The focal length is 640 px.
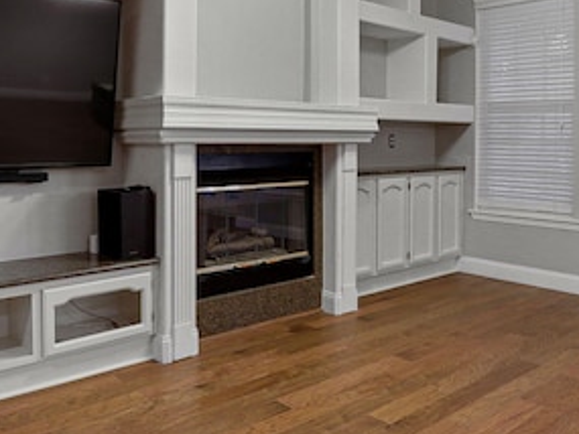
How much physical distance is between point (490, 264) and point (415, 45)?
193 centimetres

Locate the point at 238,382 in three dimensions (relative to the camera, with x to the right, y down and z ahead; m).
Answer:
(-0.23, 0.77, 3.17)

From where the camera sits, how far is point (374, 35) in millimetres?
4870

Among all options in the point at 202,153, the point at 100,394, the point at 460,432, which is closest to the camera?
the point at 460,432

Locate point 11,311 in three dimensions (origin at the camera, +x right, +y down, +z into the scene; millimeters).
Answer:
(-1360, 446, 3365)

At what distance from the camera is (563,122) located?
187 inches

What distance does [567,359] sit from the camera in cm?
338

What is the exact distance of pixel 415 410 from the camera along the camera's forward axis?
2.83 m

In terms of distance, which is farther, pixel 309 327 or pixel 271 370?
pixel 309 327

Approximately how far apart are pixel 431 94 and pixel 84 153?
2754mm

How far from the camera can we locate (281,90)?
4054mm

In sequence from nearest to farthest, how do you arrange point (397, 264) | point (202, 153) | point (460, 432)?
1. point (460, 432)
2. point (202, 153)
3. point (397, 264)

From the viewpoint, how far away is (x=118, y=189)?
336 centimetres

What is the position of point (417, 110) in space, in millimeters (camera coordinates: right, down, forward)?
(997, -827, 4800)

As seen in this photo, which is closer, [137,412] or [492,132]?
[137,412]

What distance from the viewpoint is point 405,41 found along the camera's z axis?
496 cm

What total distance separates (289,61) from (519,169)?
2255 millimetres

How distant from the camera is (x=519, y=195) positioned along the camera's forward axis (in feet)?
16.9

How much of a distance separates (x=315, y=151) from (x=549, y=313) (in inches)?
74.7

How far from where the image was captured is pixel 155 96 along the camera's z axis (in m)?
3.32

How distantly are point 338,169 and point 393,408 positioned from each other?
5.83ft

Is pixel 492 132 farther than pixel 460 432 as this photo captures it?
Yes

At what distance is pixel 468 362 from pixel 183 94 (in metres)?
2.03
